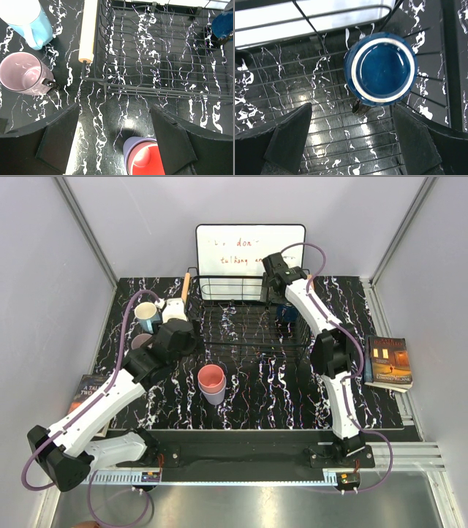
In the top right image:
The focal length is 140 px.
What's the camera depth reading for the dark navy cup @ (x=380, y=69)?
15.8 centimeters
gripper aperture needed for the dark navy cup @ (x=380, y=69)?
8.1 centimeters
